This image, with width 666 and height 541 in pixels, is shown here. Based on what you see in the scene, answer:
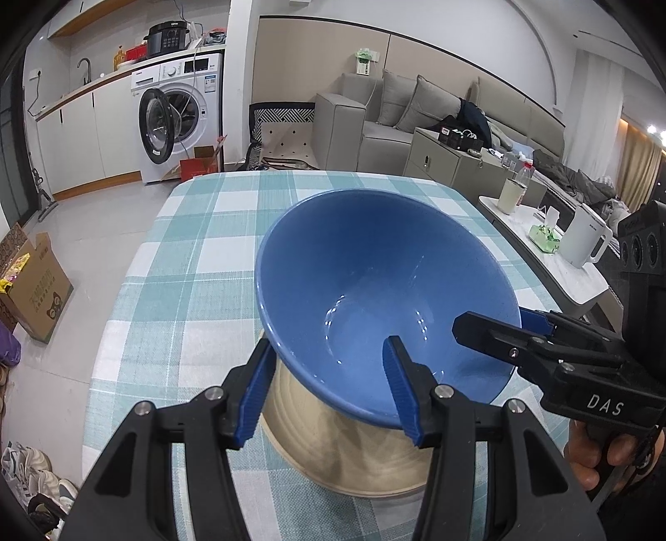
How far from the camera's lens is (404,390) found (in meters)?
0.084

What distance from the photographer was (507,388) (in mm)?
220

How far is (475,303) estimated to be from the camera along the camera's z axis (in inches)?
6.78

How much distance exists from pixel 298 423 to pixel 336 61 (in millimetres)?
2229

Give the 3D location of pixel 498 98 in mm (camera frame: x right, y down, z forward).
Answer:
(1652, -1766, 1644)

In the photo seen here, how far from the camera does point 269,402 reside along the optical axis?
6.58 inches

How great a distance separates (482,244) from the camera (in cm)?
17.5

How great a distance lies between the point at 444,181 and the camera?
97.3cm

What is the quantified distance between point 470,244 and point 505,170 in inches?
42.58

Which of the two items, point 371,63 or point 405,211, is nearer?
point 405,211

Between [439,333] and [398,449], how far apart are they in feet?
0.325

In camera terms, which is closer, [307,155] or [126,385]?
[126,385]

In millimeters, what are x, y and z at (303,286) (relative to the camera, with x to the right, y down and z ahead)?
(-18, 7, 167)

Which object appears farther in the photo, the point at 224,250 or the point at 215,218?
the point at 215,218

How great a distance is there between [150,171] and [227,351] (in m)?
1.734

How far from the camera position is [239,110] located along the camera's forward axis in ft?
4.122

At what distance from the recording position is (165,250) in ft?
1.018

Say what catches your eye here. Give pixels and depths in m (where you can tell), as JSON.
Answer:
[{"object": "table", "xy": [200, 258], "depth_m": 0.309}, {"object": "cardboard box", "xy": [33, 287]}, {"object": "white kettle", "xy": [587, 241]}, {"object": "washing machine", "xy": [179, 117], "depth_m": 1.077}, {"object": "grey sofa", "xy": [375, 125], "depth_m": 1.589}, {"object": "large blue bowl", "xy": [375, 271], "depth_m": 0.210}]
